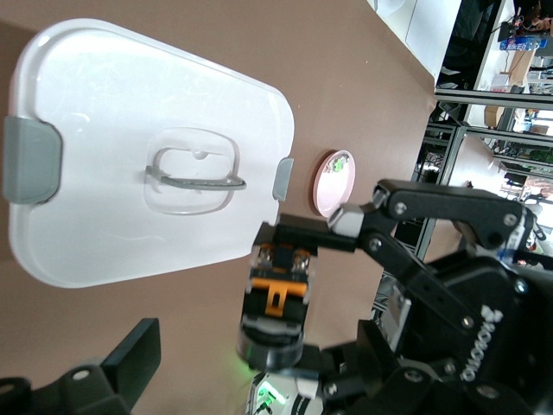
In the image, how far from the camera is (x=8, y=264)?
396 millimetres

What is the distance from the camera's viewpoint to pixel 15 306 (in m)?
0.414

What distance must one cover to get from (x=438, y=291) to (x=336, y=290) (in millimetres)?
1039

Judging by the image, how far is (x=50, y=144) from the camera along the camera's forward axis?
0.260 m

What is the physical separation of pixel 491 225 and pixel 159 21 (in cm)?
47.3

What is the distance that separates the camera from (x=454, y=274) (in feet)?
0.515

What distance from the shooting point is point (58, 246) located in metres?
0.288

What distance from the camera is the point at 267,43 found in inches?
23.86

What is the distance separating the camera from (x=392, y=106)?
3.557 feet

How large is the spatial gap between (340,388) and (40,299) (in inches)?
17.28

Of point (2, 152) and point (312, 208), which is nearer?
point (2, 152)

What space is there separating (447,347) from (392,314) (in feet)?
0.093

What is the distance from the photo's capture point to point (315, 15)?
682mm

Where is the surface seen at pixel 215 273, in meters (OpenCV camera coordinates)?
(-0.128, 0.125, 0.674)

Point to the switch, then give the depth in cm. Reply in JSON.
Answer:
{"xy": [275, 298], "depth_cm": 15.5}

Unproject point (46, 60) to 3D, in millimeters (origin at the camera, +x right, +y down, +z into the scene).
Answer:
(-172, -111, 244)

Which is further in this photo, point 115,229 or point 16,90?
point 115,229

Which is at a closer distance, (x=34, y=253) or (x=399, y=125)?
(x=34, y=253)
